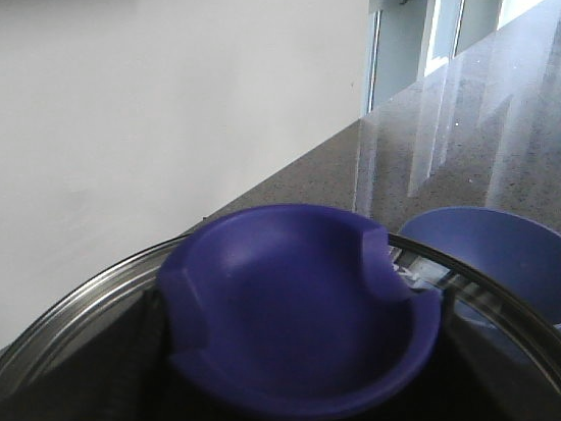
I'm trying to figure out if the spot at (472, 254) or the spot at (59, 412) is closer to the camera. Which?
The spot at (59, 412)
Is the spot at (38, 32) nearer to the camera than the spot at (212, 345), or the other way round?
The spot at (212, 345)
Looking at this photo, what's the depth of the spot at (457, 116)? [cm]
About 80.9 cm
How far apart are the spot at (59, 412) and the spot at (473, 199) in real space, point to point? [cm]
About 59.0 cm
Can you tell how far the spot at (473, 199) is from the camera? [cm]
About 60.3 cm
